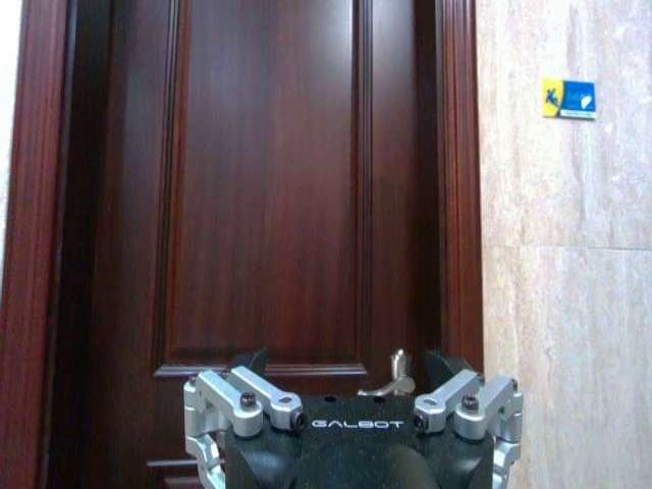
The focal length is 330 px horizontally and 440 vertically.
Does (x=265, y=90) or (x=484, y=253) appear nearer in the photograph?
(x=484, y=253)

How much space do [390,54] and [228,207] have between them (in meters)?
0.443

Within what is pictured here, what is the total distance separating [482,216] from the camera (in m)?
0.645

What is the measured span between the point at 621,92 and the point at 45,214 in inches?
43.96

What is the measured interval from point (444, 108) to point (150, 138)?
0.598 meters

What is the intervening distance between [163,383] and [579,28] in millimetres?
1015

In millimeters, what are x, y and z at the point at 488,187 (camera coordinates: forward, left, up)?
(652, -310, 90)

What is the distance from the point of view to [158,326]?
653mm

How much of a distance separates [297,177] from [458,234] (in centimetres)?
33.5

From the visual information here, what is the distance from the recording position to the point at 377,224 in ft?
2.342

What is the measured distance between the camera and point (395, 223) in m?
0.717

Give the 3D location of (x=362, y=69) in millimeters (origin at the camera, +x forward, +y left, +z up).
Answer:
(745, -70, 302)

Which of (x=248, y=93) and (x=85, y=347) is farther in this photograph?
(x=248, y=93)

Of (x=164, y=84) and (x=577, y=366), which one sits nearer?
(x=577, y=366)

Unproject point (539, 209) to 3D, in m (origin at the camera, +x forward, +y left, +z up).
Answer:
(0.656, -0.413, 0.059)

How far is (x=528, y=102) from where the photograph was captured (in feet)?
2.225

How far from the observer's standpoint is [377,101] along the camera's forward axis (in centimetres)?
74.0

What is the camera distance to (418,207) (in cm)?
72.1

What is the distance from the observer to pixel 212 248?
26.67 inches

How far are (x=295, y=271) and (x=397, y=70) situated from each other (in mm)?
410

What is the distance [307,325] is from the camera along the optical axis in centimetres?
68.2
